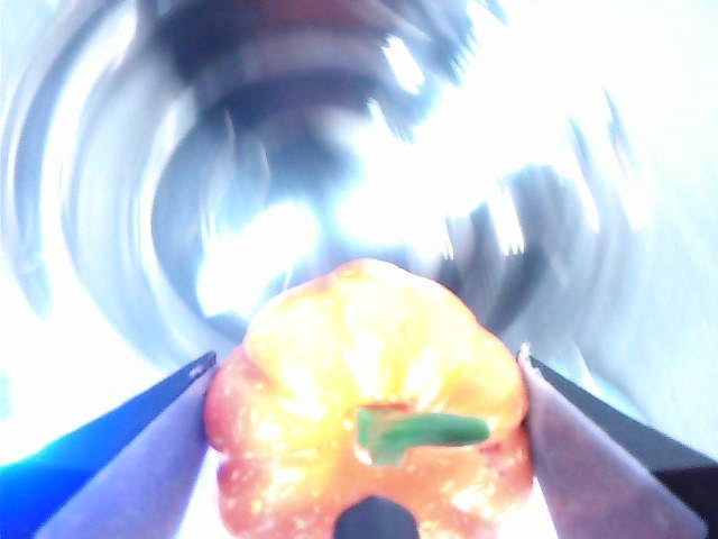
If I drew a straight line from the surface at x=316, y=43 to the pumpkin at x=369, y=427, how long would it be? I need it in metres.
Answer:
0.223 metres
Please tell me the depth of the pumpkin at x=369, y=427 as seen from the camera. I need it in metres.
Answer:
0.093 metres
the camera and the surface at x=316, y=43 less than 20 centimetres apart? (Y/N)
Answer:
N
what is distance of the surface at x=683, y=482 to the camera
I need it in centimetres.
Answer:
7.2 centimetres
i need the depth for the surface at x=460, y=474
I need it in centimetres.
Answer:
9.9 centimetres
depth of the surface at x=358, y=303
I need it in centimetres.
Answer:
10.5 centimetres
